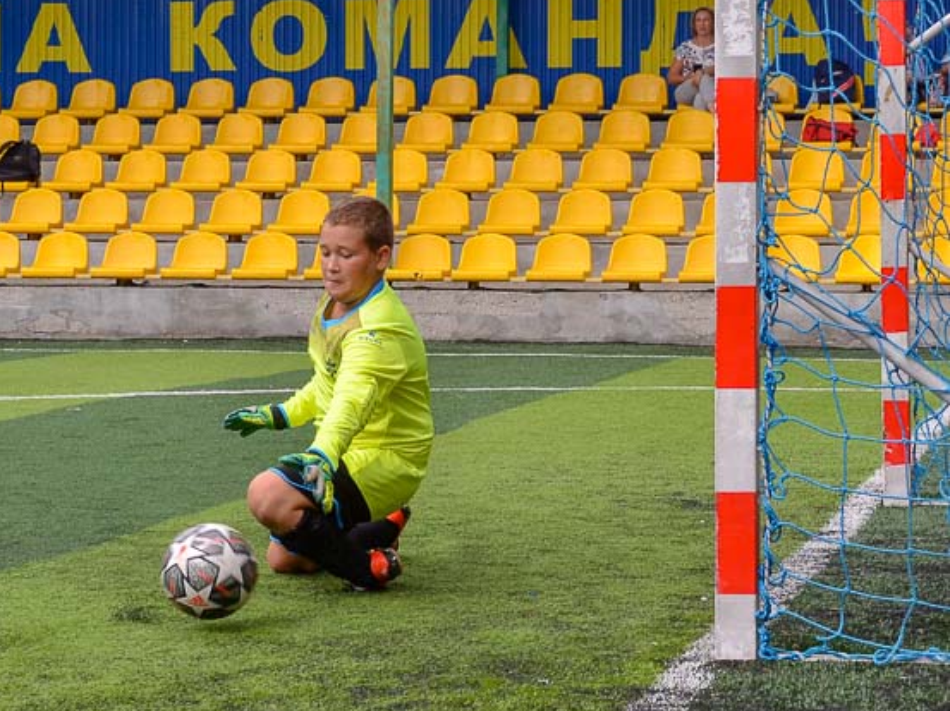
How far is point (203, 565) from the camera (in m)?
4.328
